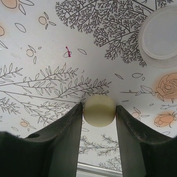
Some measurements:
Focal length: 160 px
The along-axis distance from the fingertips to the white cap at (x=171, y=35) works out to 2 cm.
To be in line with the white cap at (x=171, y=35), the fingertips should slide 5 cm right.
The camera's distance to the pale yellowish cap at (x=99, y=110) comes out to 14 cm.
